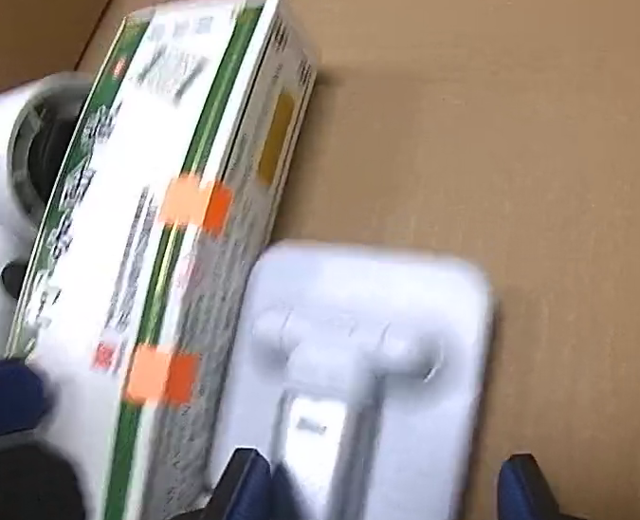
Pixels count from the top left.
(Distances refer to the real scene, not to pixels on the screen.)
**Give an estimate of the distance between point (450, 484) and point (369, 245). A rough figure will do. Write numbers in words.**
six centimetres

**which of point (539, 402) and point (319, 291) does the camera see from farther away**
point (319, 291)

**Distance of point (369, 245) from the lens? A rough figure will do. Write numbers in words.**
fifteen centimetres

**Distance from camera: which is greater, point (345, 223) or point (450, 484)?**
point (345, 223)

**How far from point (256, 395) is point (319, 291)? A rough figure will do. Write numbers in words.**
three centimetres

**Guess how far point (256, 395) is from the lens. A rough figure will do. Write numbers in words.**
fourteen centimetres

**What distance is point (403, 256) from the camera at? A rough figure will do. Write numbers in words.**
fourteen centimetres

